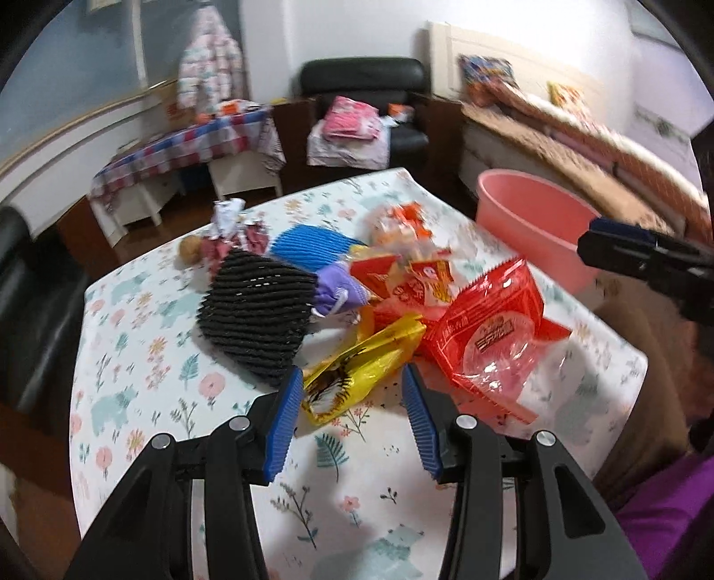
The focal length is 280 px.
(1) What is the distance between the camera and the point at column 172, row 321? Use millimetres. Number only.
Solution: 225
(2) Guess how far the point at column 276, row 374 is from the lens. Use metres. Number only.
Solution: 0.171
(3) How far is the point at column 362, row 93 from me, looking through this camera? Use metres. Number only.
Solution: 1.314
